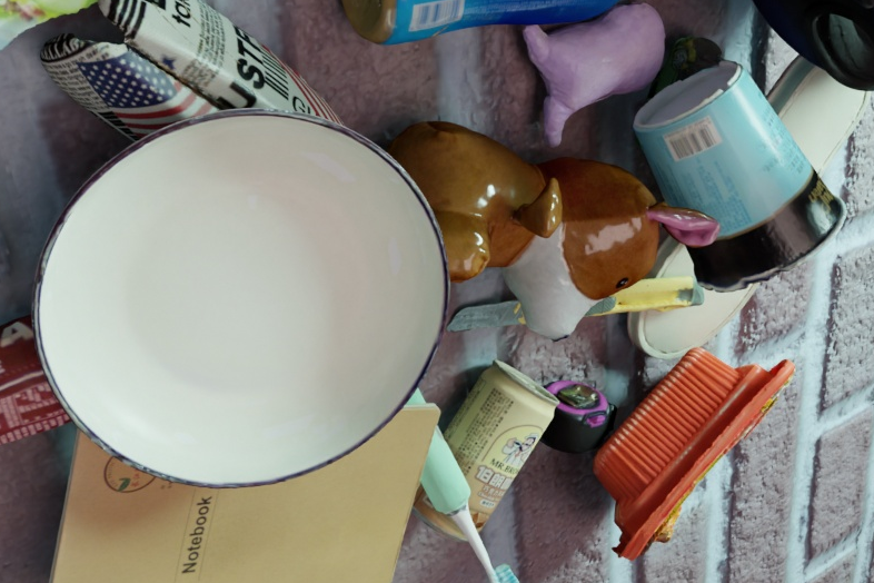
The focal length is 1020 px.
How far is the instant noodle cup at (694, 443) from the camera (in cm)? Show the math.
Edge pixels: (786, 360), (628, 560)
Actual size across the view ≈ 19.5 cm
Size in the image = √((786 - 628)² + (560 - 360)²) = 255 px
Depth = focal length · actual size / size in the image = 1020 · 19.5 / 255 = 78.0 cm
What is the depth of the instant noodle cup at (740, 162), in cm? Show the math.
Edge pixels: (695, 72), (784, 270)
Actual size across the view ≈ 14.1 cm
Size in the image = √((784 - 695)² + (270 - 72)²) = 217 px
Depth = focal length · actual size / size in the image = 1020 · 14.1 / 217 = 66.3 cm
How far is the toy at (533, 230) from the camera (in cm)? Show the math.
Edge pixels: (387, 149), (715, 234)
Actual size across the view ≈ 20.5 cm
Size in the image = √((715 - 387)² + (234 - 149)²) = 339 px
Depth = focal length · actual size / size in the image = 1020 · 20.5 / 339 = 61.7 cm
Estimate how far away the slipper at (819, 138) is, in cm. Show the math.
Edge pixels: (835, 79), (654, 356)
Actual size across the view ≈ 25.0 cm
Size in the image = √((835 - 654)² + (356 - 79)²) = 331 px
Depth = focal length · actual size / size in the image = 1020 · 25.0 / 331 = 77.0 cm
